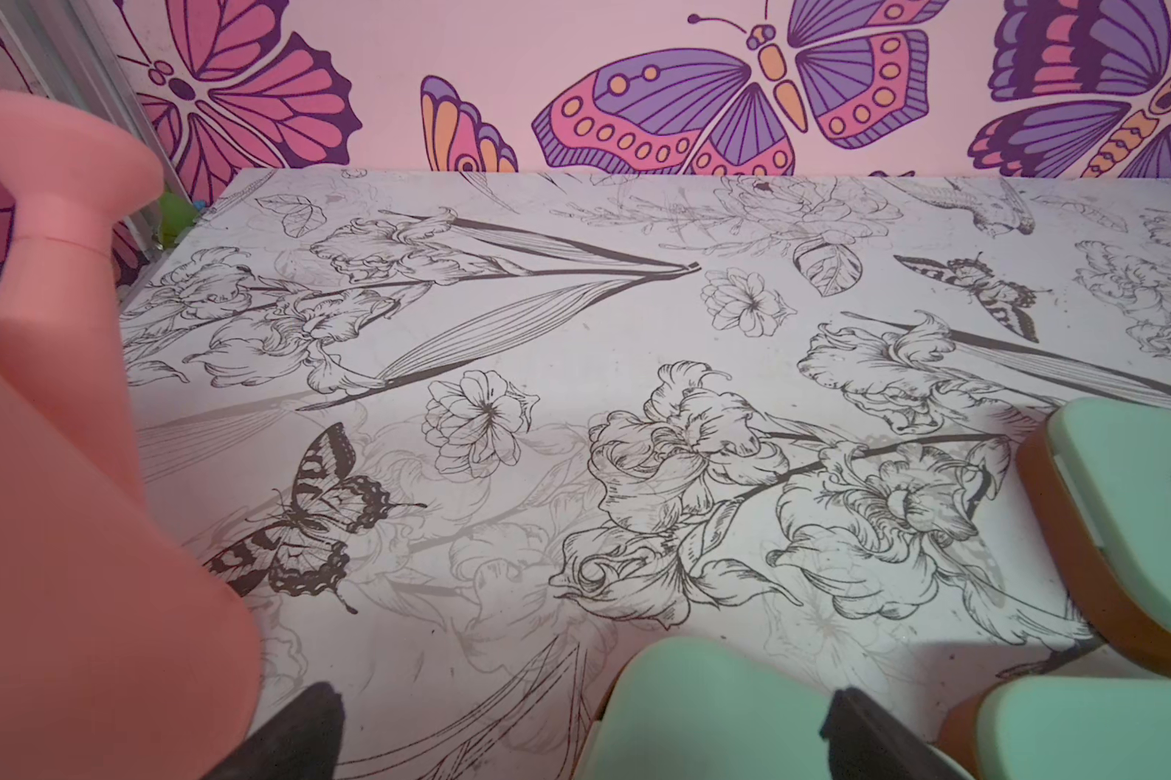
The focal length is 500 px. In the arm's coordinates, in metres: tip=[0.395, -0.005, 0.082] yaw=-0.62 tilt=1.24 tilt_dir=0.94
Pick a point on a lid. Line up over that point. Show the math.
Lid: pixel (1149, 495)
Where the gripper would land: (579, 775)
Error right in the picture ≈ 0.219 m
Error up in the picture ≈ 0.087 m
Picture right, in the arm's axes = (cos(yaw), sin(yaw)) = (cos(-0.62), sin(-0.62)) = (0.814, -0.581)
Picture up, in the arm's axes = (-sin(yaw), cos(yaw)) = (0.581, 0.814)
Move = error right * picture right + error up * picture up = 0.219 * (0.814, -0.581) + 0.087 * (0.581, 0.814) = (0.229, -0.056) m
Goal = tip + move = (0.395, -0.005) + (0.229, -0.056) = (0.624, -0.061) m
Length of the move = sqrt(0.229^2 + (-0.056)^2) = 0.236 m
Lined up before moving (within 0.02 m)? 0.236 >= 0.02, so no
